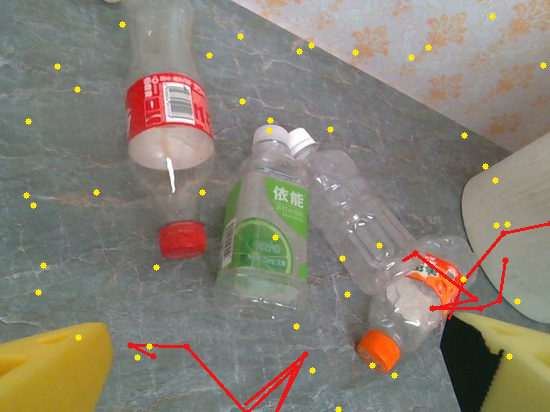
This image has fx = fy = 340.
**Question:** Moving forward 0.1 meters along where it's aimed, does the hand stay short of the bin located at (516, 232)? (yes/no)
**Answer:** yes

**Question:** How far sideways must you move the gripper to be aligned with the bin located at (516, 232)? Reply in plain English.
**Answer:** Best guess: 0.275 meters right.

